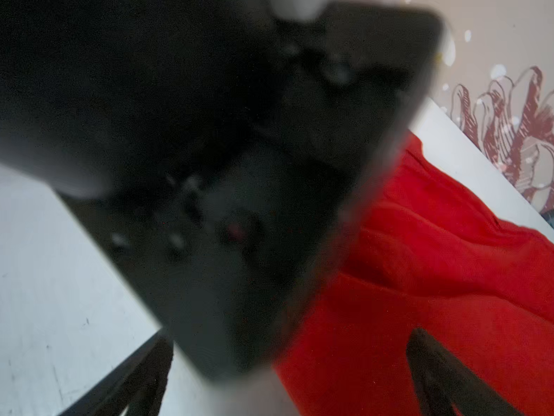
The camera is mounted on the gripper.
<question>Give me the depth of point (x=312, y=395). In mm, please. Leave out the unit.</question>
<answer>151</answer>
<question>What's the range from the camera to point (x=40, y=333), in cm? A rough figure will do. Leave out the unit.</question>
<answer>14</answer>
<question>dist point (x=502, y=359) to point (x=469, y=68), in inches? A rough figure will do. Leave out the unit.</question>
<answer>15</answer>
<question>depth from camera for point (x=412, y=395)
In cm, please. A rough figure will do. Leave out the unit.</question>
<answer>15</answer>
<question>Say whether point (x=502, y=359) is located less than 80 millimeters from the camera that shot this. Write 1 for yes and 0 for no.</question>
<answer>0</answer>
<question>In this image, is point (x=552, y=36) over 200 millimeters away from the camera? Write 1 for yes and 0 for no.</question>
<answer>1</answer>
